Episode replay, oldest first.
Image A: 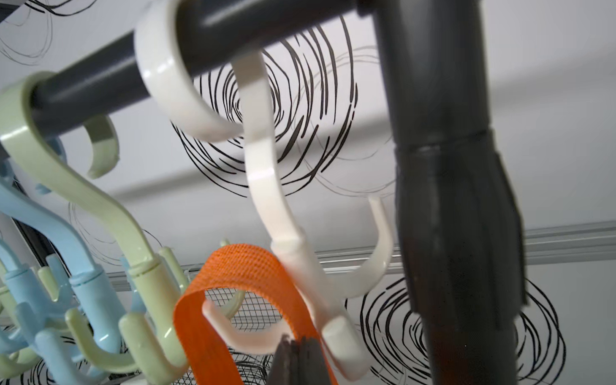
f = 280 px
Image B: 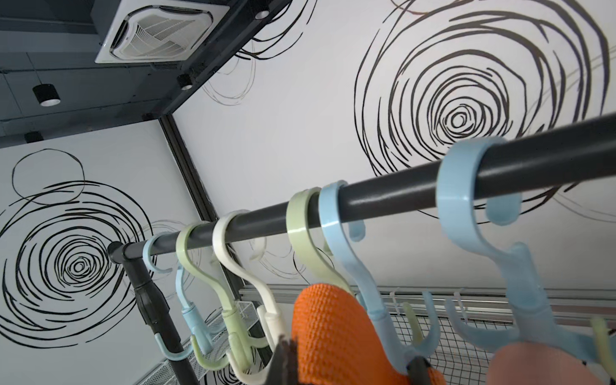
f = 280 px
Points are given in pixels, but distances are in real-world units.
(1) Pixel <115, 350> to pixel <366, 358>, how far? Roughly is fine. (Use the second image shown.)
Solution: 745 millimetres
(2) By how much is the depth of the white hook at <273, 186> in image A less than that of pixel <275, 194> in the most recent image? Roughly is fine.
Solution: 556 millimetres
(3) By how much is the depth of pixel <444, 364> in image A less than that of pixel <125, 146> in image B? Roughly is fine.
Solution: 617 millimetres
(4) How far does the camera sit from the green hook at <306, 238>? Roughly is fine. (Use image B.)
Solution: 154 millimetres
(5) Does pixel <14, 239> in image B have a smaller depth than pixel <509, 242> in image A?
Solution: Nope
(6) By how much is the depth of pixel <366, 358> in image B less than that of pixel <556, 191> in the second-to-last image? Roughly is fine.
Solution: 264 millimetres
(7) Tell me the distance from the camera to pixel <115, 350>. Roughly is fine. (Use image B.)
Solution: 616 millimetres
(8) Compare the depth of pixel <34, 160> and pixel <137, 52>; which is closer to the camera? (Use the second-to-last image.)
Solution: Pixel <137, 52>
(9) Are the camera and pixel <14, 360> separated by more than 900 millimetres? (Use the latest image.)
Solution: Nope
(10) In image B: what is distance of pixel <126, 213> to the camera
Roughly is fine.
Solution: 679 millimetres
